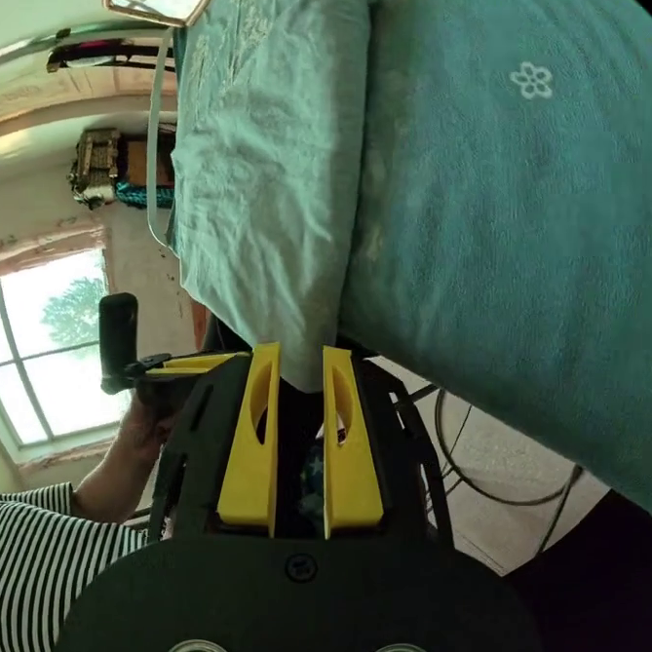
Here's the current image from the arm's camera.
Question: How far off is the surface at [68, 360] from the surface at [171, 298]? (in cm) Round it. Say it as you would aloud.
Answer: One hundred eighty-one centimetres.

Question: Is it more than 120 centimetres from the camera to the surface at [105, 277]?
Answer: Yes.

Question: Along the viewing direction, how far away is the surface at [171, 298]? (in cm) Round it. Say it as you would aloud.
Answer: Three hundred thirty-four centimetres.

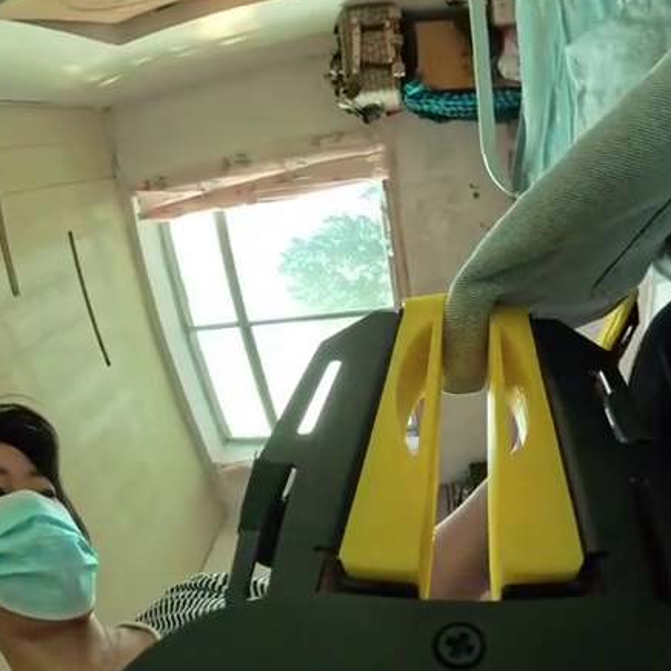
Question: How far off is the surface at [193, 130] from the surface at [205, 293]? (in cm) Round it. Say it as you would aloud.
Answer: One hundred seventy centimetres.

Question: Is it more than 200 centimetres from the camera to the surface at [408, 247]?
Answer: Yes.

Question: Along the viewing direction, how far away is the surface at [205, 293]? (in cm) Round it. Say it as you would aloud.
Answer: Four hundred sixty-seven centimetres.

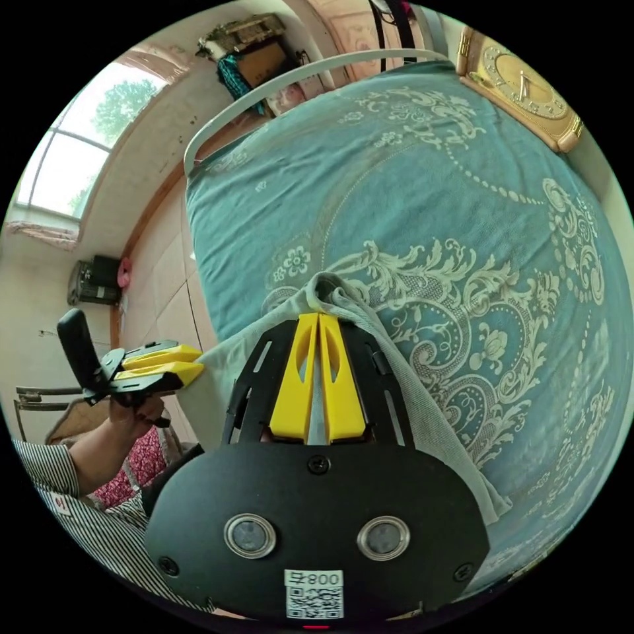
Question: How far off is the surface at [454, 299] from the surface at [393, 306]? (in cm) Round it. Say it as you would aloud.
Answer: Nine centimetres.

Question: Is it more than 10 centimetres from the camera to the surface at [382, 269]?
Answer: Yes.

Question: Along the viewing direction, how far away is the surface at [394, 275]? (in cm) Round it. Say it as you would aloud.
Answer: Twenty-three centimetres.

